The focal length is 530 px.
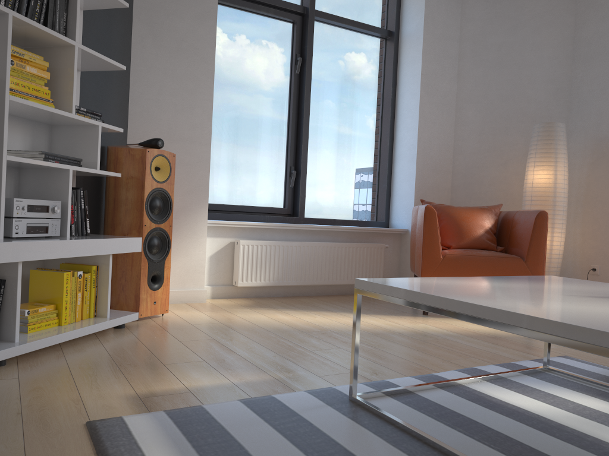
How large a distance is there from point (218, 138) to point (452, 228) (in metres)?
2.01

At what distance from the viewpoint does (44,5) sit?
7.89 feet

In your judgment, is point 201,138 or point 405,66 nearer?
point 201,138

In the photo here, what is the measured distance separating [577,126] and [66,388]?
4553 millimetres

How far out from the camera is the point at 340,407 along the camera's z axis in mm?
1793

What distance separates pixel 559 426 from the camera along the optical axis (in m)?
1.72

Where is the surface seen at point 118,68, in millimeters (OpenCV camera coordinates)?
(-1033, -887, 2931)

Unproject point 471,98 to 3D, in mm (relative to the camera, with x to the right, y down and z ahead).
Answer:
(1574, -1220, 4975)

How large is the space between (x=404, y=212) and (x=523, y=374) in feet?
8.96

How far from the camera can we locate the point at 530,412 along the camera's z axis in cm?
184

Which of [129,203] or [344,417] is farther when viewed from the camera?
[129,203]

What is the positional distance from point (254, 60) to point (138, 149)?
181cm

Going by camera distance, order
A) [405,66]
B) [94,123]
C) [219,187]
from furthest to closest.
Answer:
[405,66] > [219,187] > [94,123]

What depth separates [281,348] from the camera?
260cm

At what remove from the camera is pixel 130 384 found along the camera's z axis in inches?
77.0

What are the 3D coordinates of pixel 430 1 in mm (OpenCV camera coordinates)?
(1152, -2068, 4808)

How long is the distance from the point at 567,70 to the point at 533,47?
0.37 m

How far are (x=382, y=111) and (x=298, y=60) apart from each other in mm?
1049

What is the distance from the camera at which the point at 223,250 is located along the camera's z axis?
4.07 meters

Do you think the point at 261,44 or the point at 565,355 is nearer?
the point at 565,355

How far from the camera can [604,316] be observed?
128cm

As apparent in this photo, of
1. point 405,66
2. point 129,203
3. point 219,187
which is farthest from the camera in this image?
point 405,66

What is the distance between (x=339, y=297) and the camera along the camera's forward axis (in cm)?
443
